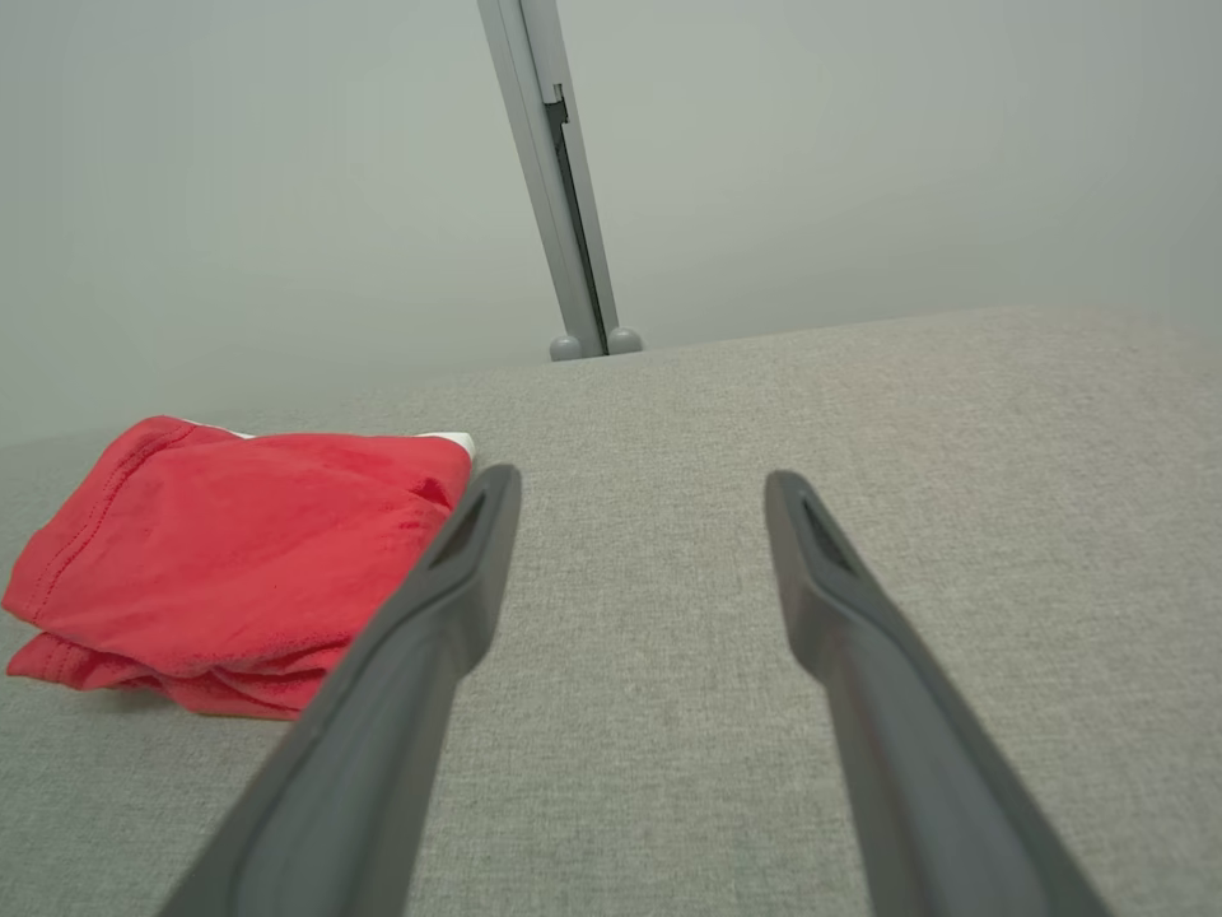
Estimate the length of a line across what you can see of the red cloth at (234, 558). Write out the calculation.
Physical size ≈ 12.1 cm
Edge pixels: (223, 714), (243, 438)
Size in the image = sqrt((243 - 223)^2 + (714 - 438)^2) = 277 px
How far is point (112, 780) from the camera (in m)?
0.226
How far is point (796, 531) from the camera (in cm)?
9.2
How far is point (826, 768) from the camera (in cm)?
19.4
